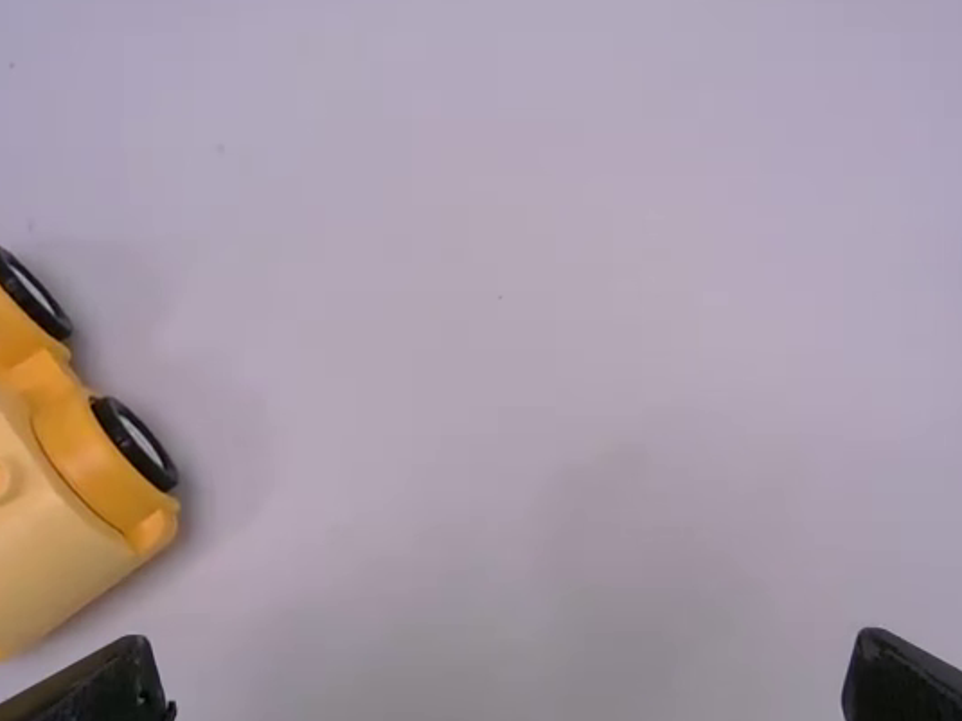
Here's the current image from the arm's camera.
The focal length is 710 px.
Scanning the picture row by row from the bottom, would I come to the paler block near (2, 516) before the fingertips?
No.
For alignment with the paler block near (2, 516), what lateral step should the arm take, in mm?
100 mm left to line up with the paler block near (2, 516).
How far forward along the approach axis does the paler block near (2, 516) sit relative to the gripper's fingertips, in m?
About 0.05 m along the axis.
